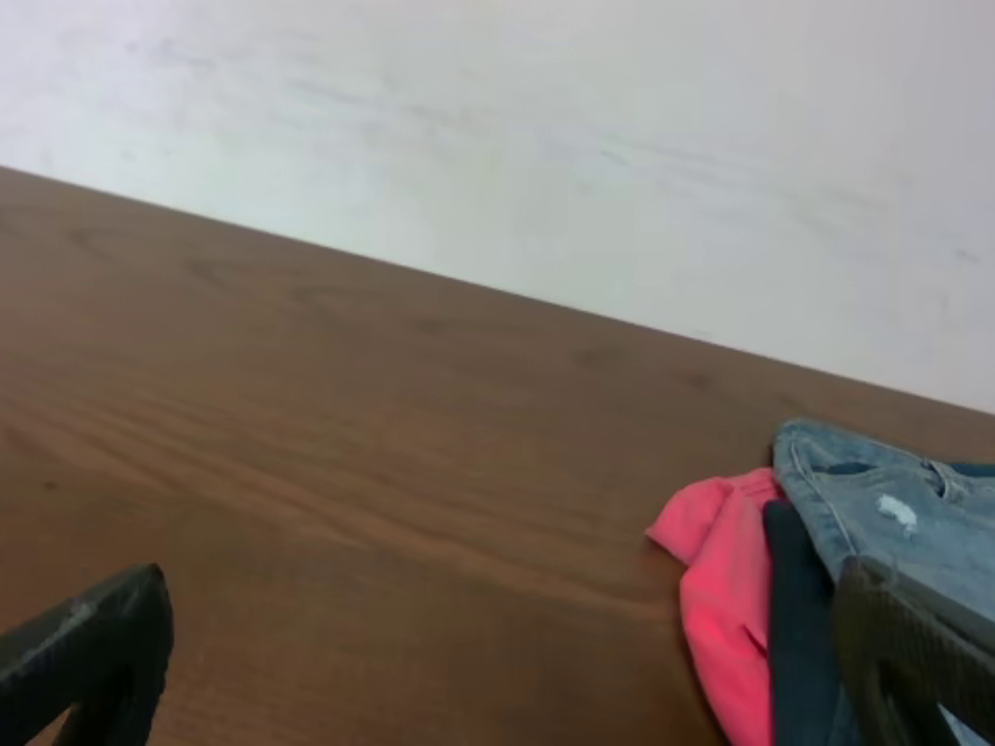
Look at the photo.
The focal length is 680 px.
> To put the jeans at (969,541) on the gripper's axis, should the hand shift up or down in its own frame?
down
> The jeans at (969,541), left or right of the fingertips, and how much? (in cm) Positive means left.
-23.9
